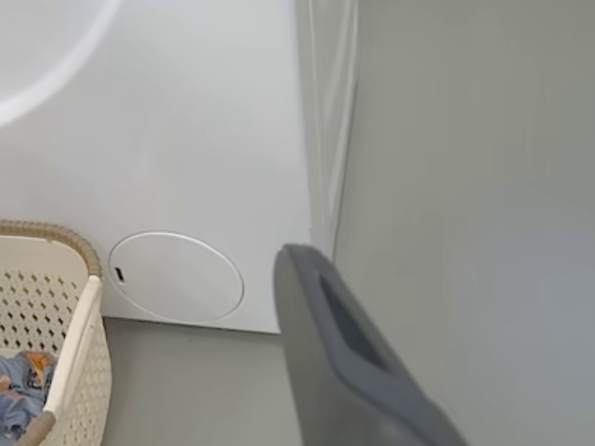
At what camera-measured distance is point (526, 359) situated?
591 millimetres

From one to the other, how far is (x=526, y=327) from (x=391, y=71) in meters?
0.364

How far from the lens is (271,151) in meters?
0.457

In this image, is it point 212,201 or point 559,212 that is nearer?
point 212,201

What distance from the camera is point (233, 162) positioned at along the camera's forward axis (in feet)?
1.536

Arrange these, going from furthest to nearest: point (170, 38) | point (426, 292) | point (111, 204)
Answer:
point (426, 292) > point (111, 204) > point (170, 38)

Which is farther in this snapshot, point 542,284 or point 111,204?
point 542,284

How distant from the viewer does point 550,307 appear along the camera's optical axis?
62.3 cm

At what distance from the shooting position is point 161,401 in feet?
1.874

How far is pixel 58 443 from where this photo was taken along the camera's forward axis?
0.429 m

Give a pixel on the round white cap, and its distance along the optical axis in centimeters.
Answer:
(173, 275), 55.7 centimeters

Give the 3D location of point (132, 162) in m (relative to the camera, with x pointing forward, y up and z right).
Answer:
(0.482, 0.039, -0.106)

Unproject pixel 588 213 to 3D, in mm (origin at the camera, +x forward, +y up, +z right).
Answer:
(694, 11, 230)

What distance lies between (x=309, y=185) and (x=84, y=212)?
0.545 feet

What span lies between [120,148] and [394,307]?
10.30 inches

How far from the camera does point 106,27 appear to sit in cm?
41.2

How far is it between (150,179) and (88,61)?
0.314ft

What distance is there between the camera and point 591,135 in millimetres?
770
